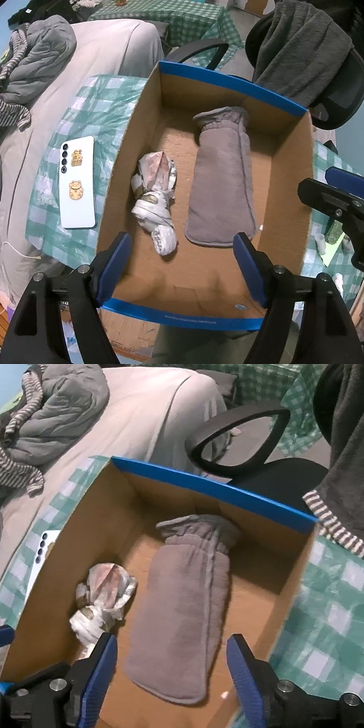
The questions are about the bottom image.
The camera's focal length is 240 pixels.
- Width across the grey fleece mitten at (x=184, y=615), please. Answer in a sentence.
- That'd be about 9.2 cm.
